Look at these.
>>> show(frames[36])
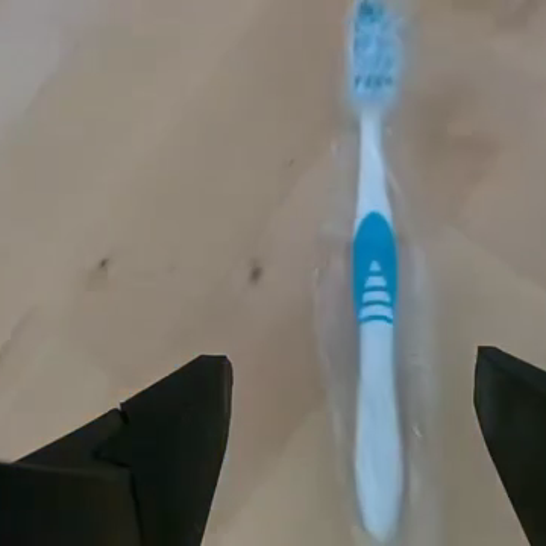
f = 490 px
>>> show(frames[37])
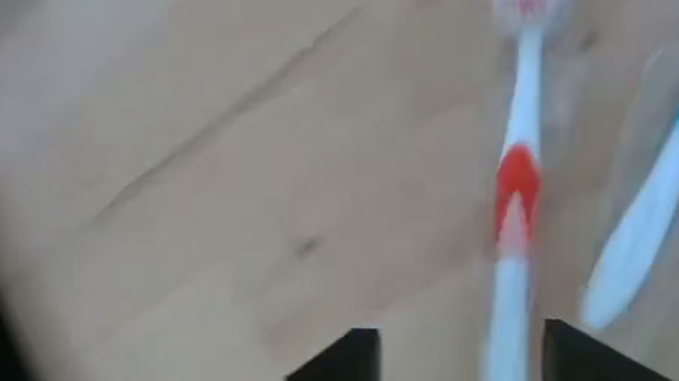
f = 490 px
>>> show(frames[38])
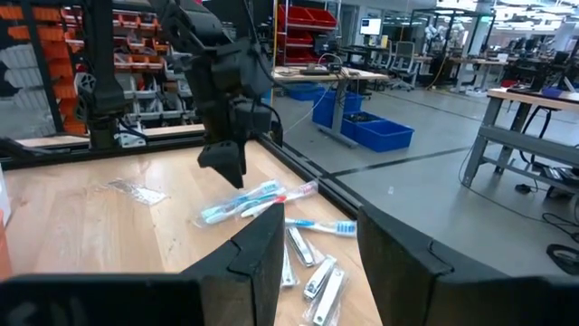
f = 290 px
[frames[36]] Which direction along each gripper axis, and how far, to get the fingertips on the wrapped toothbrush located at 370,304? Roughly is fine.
right 0.01 m, up 0.00 m, forward 0.03 m
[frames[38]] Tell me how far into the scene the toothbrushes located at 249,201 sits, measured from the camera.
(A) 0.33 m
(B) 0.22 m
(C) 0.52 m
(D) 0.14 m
(C) 0.52 m
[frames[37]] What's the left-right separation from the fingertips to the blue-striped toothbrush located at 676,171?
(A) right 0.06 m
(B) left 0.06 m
(A) right 0.06 m
